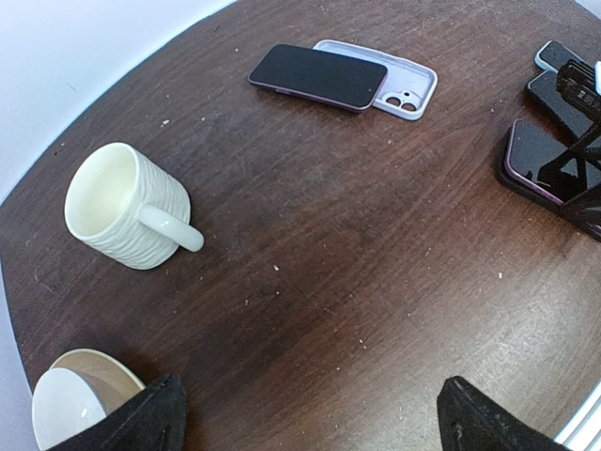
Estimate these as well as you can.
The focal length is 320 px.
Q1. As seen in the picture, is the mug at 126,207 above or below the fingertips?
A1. Above.

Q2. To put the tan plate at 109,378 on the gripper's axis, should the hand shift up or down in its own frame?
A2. Down.

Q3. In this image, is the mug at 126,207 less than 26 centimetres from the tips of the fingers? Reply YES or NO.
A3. YES

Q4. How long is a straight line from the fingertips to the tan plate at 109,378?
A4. About 246 millimetres.

